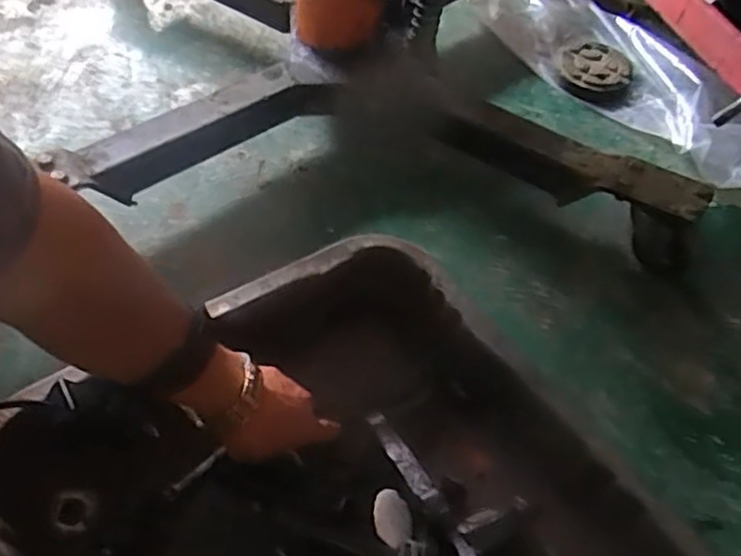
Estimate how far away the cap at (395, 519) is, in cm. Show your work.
Edge pixels: (387, 488), (398, 549)
True span ≈ 5.3 cm
Apparent span = sqrt((398 - 387)^2 + (549 - 488)^2) = 62 px
Focal length ≈ 670 px
Distance = focal length * true span / apparent span = 670 * 5.3 / 62 = 57.3 cm
